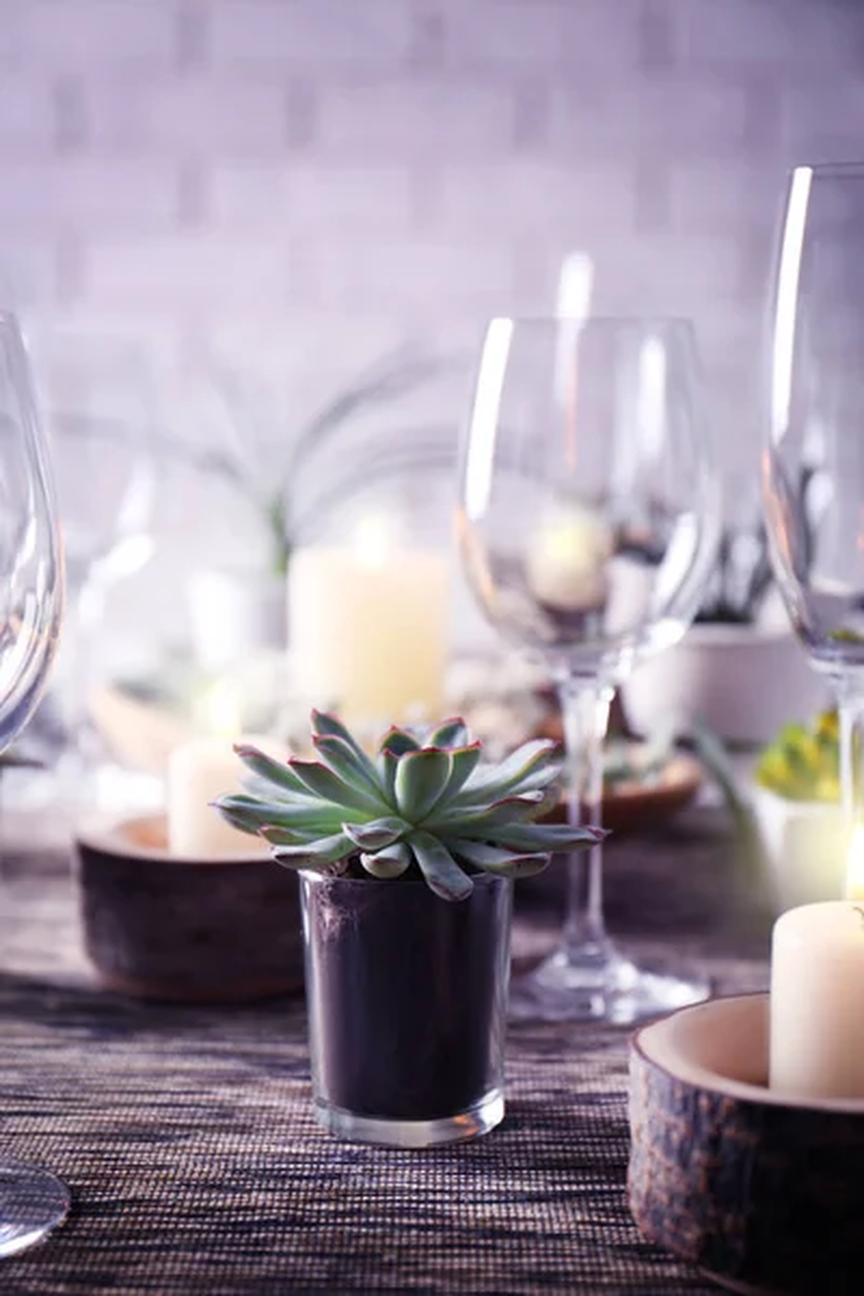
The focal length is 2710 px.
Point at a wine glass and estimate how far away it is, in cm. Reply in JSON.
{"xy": [588, 571], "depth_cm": 83.0}
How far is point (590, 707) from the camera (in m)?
0.861
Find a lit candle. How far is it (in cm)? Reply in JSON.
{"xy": [370, 629], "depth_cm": 112.6}
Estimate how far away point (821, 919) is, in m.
0.646
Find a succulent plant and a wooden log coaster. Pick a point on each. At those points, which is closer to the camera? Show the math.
Succulent plant: pixel (407, 806), depth ≈ 70.1 cm
Wooden log coaster: pixel (184, 919), depth ≈ 81.9 cm
Comparison: 70.1 < 81.9
Closer to the camera: succulent plant
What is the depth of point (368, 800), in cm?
70.8
